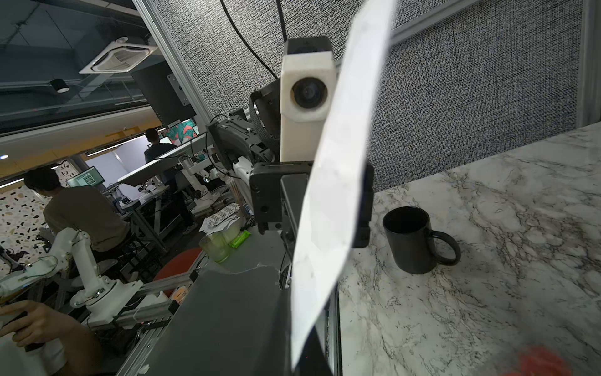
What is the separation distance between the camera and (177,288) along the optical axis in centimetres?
77.1

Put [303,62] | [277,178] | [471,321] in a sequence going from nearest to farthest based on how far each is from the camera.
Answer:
[303,62] → [277,178] → [471,321]

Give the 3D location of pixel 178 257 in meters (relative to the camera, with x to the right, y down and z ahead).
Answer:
(-0.736, 0.448, 1.352)

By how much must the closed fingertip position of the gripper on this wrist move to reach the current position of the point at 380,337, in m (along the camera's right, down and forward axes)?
(0.152, 0.200, 0.269)

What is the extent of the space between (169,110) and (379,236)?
0.900 meters

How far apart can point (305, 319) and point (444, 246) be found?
0.508 meters

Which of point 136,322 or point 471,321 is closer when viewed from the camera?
point 471,321

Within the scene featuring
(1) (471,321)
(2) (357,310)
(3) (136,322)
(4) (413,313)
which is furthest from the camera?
(3) (136,322)

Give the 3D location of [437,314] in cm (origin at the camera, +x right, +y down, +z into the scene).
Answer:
(24.5, 20.9, 35.6)

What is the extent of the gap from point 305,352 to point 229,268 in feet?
2.496

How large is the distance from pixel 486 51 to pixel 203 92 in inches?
34.33

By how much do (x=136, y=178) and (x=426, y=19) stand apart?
108.1cm

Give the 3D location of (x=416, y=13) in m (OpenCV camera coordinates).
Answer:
(0.335, -0.427, 0.569)

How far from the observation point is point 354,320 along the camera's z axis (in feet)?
1.339

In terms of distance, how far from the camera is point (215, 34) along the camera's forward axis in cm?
66.3

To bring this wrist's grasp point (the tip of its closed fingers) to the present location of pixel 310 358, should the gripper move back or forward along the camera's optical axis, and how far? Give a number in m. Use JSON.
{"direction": "back", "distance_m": 0.036}

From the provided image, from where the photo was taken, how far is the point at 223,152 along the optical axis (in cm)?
50.8

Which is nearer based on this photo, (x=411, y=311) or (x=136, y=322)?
(x=411, y=311)

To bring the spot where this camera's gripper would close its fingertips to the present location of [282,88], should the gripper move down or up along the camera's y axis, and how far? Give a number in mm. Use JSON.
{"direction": "up", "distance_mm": 101}

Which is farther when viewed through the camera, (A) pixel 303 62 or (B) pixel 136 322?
(B) pixel 136 322

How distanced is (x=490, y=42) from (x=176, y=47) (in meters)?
0.937

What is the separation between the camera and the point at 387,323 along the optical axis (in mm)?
377

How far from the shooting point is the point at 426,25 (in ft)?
1.854

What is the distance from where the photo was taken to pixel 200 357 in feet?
1.610

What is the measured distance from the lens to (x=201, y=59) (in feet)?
2.305

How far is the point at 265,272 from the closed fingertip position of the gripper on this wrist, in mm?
592

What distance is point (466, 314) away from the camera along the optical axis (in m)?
0.338
